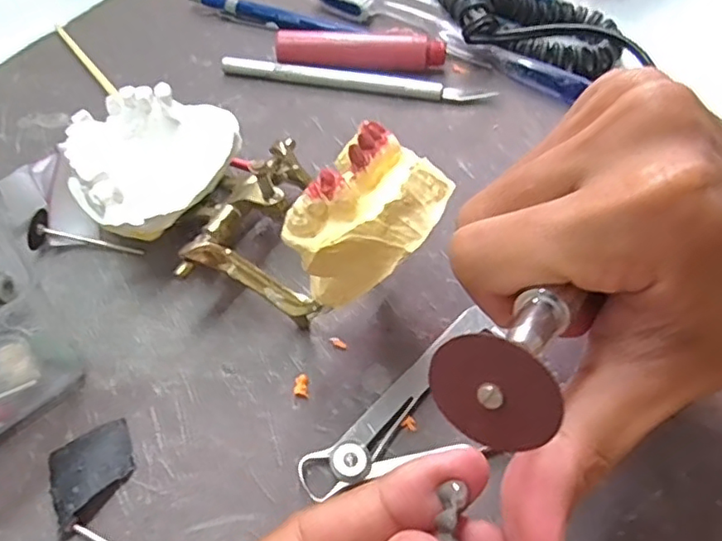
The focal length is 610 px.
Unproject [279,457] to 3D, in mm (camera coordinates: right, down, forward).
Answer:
(-28, 64, 207)

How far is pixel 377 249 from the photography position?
17.9 cm

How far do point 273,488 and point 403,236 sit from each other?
0.313 feet

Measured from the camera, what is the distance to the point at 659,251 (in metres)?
0.13

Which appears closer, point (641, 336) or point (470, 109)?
point (641, 336)

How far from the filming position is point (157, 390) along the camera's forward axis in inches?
8.67

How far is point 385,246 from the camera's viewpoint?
17.8 centimetres

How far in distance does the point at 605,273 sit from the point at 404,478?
6.4 cm

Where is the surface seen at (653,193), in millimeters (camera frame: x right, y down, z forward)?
(61, -16, 128)

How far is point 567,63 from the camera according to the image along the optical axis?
30.8 cm

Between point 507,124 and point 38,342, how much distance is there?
23.0 cm

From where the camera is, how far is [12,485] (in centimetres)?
20.0

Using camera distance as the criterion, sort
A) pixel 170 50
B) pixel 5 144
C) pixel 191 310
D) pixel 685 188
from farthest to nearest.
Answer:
pixel 170 50, pixel 5 144, pixel 191 310, pixel 685 188

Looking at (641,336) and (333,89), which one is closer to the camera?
(641,336)

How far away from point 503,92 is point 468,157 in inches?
1.97

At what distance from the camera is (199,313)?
238 millimetres

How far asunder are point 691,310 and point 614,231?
0.095 ft

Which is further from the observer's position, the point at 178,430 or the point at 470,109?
the point at 470,109

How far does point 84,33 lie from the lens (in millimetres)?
336

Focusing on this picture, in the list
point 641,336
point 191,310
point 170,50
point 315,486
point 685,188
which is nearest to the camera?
point 685,188

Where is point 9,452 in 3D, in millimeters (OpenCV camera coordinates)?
(-123, 64, 207)

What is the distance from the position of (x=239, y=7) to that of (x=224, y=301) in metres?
0.19

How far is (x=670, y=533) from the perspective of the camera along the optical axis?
0.20m
